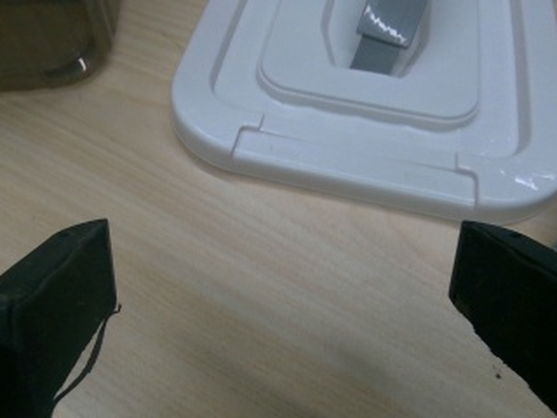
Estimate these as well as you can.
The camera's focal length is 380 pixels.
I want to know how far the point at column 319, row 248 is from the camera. 14.3 cm
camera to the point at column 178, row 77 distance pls 16.5 cm
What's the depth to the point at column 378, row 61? 17.3 cm
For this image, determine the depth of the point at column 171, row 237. 14.1 cm
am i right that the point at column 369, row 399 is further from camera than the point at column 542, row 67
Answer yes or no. no
